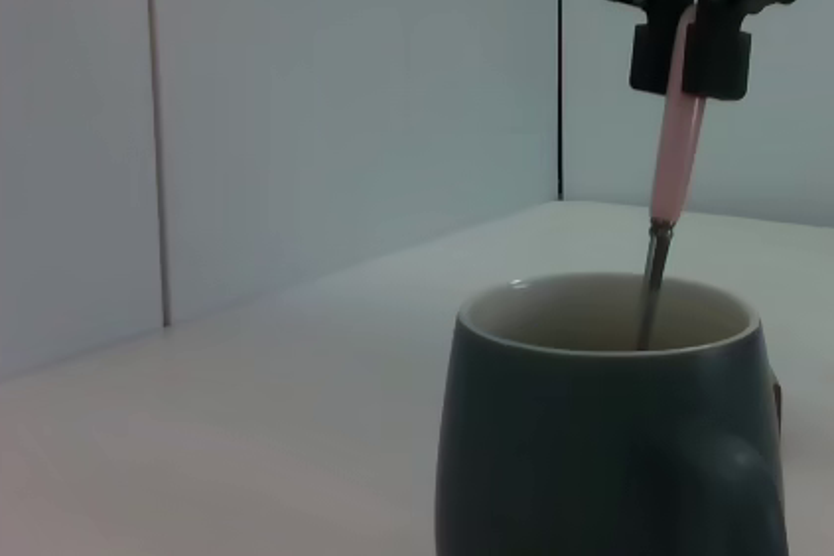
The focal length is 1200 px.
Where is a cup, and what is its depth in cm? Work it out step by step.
Pixel: (606, 474)
Opposite edges: (442, 419), (777, 419)
Size in the image = 777 - 442 = 335 px
Physical size ≈ 8.2 cm
Distance = focal length · physical size / size in the image = 1200 · 8.2 / 335 = 29.4 cm
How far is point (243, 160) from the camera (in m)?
0.659
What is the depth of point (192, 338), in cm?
60.6
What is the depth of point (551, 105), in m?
0.950
